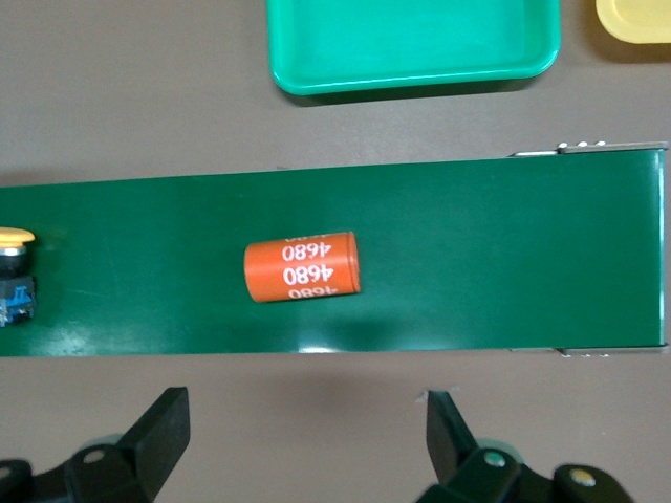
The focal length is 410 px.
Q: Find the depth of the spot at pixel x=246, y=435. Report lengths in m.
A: Looks like 0.413 m.
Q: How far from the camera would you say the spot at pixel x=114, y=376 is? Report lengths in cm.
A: Looks like 42.2 cm.
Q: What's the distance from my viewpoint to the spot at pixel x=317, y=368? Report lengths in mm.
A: Approximately 403 mm.
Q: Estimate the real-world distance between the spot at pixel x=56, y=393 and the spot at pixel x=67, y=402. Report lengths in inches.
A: Roughly 0.6 in in a straight line.
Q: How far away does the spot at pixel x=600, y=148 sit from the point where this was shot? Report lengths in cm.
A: The spot at pixel x=600, y=148 sits about 30.3 cm away.
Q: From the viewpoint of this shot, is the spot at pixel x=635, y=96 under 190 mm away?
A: nope
